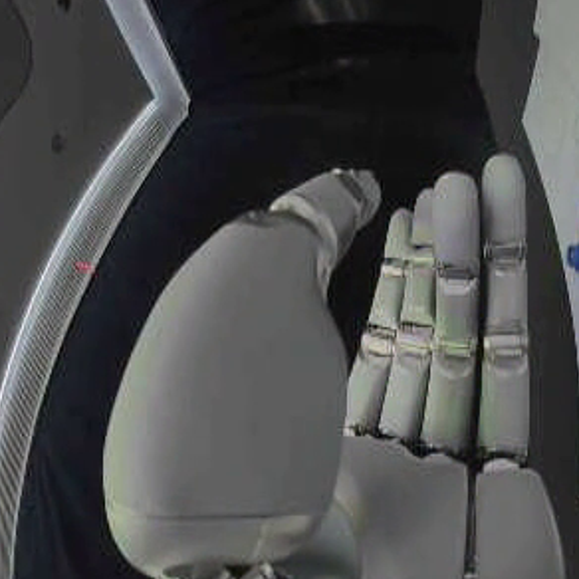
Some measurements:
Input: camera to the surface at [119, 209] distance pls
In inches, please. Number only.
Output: 48.9
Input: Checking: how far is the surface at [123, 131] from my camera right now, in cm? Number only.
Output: 125.7
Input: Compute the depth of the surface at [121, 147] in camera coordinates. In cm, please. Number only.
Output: 124.3
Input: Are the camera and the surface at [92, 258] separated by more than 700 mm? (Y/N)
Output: Y.
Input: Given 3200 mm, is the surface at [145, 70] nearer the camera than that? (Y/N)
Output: Y.
